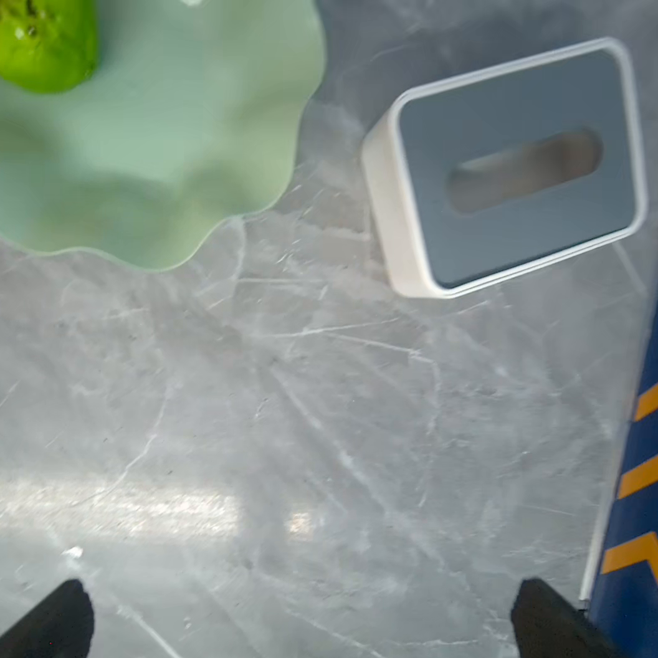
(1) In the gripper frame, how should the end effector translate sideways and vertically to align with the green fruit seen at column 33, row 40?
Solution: It's 5.4 in to the left and 5.1 in up in the gripper's frame.
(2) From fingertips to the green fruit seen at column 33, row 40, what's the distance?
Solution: I'd put it at 10.7 in.
